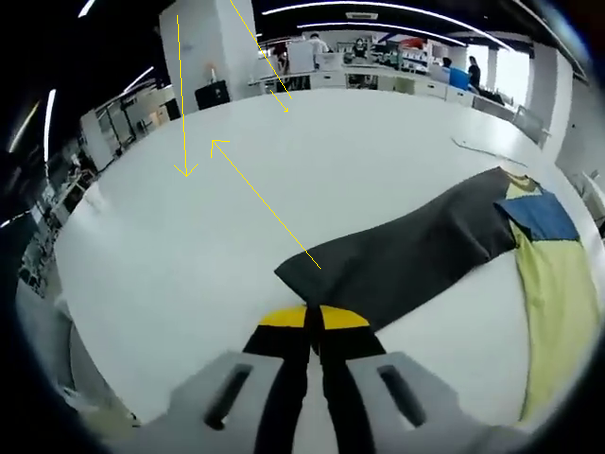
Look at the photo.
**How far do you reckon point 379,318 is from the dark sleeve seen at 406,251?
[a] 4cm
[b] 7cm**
b

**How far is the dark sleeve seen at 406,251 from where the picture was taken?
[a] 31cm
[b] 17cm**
b

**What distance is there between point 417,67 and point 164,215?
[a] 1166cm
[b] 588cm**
b

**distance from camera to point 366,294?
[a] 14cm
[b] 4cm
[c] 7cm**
a

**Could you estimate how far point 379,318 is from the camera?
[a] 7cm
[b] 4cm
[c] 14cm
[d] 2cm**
c

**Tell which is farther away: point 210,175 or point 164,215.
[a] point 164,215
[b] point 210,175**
b

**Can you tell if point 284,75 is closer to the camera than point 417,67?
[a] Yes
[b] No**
a

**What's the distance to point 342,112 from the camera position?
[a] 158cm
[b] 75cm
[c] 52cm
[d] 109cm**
c

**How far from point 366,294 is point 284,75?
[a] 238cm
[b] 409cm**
a

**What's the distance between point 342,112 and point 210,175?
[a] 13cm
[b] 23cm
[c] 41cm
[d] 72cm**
c

